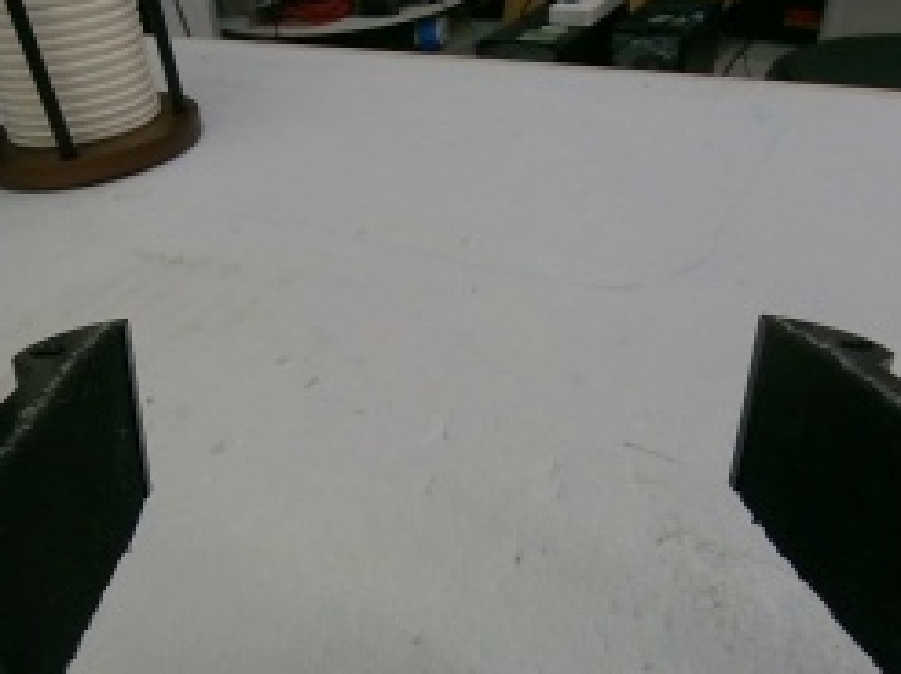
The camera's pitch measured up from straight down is 56°.
